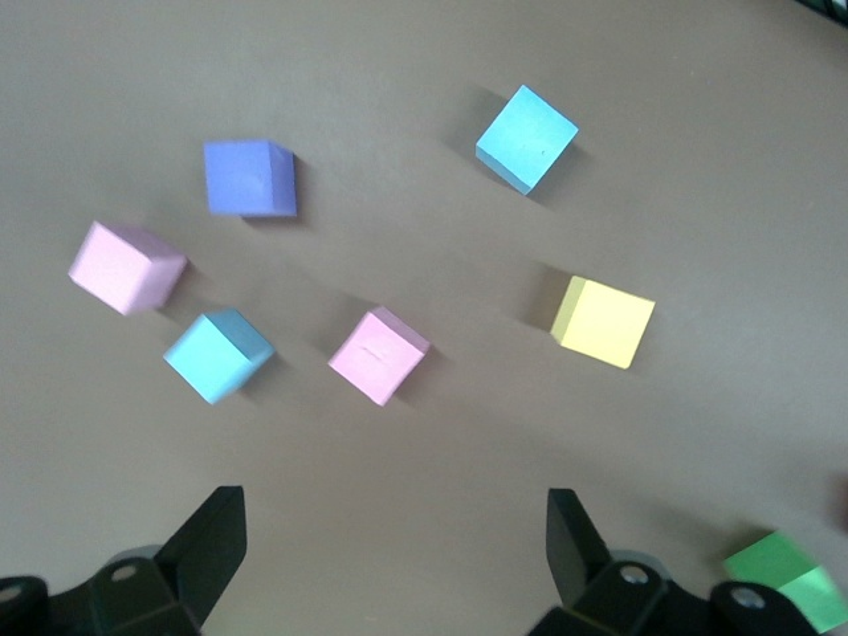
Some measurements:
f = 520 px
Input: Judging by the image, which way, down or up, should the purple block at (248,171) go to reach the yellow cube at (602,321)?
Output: down
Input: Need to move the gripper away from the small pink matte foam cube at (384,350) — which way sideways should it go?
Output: right
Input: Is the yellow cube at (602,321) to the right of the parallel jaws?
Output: Yes
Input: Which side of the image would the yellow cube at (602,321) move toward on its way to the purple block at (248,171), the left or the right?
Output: left
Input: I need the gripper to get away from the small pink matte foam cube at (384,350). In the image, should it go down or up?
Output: down
